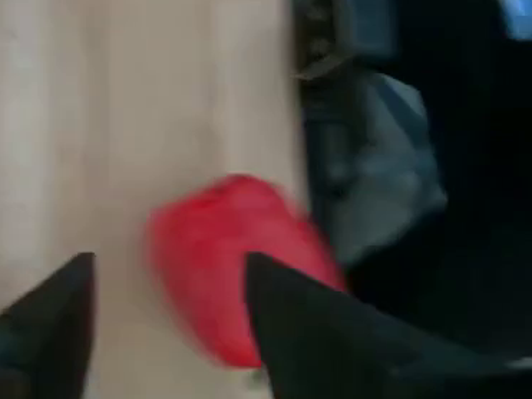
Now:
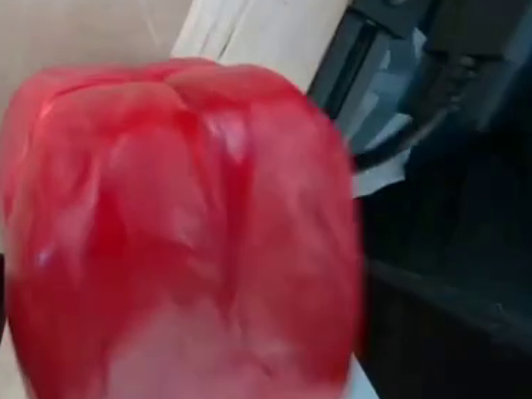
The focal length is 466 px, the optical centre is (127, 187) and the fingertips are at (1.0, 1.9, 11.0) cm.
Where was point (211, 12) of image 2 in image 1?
[237, 155]
